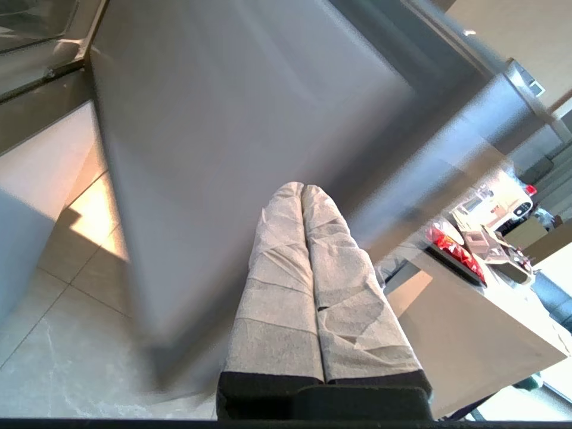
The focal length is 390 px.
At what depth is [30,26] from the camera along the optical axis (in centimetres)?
59.5

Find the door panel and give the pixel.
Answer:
(242,119)

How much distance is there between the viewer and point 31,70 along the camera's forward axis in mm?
596

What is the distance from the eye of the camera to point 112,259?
52.39 inches

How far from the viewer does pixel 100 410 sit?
3.544ft

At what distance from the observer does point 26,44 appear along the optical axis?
59.7 cm
